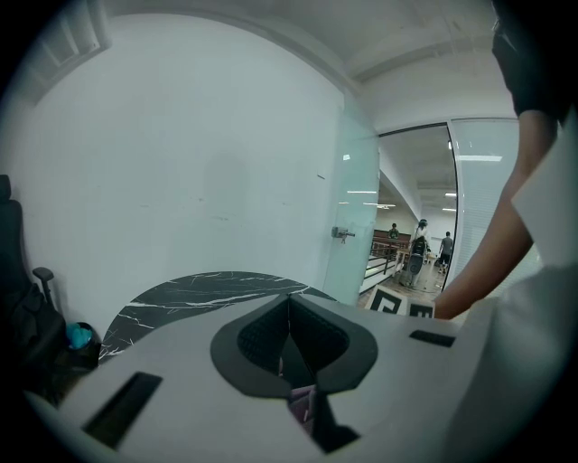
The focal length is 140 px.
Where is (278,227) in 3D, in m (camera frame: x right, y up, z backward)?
(-0.063, 0.015, -0.849)

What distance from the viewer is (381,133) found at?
1.33 meters

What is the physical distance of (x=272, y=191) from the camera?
79.9 centimetres

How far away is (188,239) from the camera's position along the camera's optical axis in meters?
0.58

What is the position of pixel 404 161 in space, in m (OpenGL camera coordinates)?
(2.182, 1.293, -1.959)

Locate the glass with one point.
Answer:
(358, 203)

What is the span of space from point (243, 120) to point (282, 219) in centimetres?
63.9

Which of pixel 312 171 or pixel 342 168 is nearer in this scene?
pixel 312 171

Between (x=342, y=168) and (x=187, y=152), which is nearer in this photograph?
(x=187, y=152)

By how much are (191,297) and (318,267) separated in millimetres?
897

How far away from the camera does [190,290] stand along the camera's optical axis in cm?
43.8

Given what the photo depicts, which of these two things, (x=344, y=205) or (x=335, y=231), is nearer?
(x=335, y=231)

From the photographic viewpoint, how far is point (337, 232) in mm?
916

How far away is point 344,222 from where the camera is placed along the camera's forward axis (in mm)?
1158

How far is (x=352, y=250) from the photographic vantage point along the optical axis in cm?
125.9

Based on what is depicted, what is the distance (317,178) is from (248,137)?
54.8 centimetres

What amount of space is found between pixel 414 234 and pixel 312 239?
4501mm

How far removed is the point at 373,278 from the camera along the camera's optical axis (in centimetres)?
272.0
